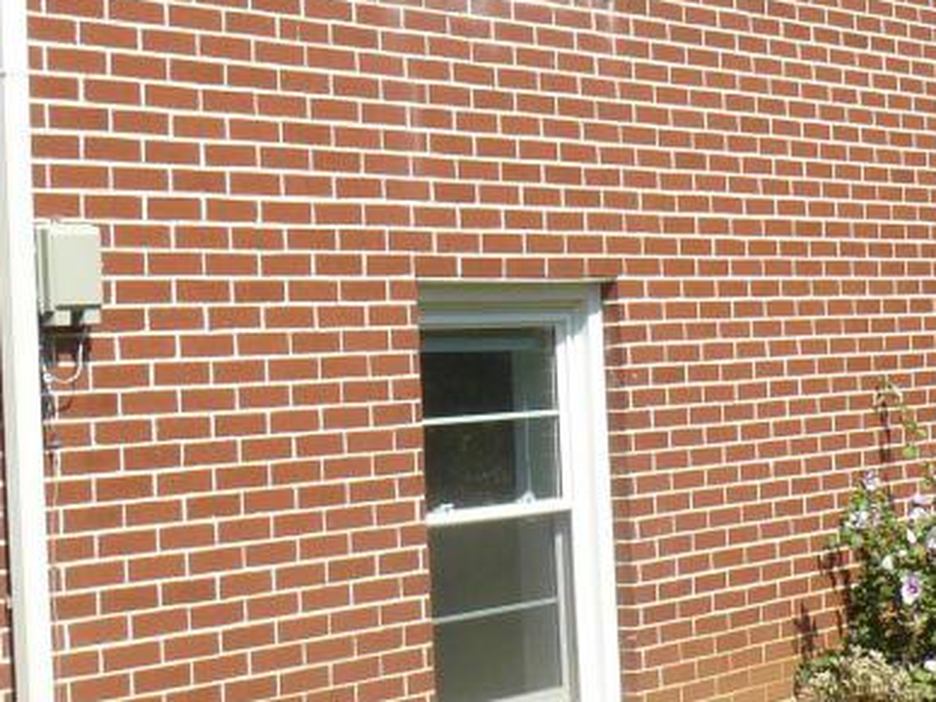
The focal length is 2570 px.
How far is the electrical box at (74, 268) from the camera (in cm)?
600.0
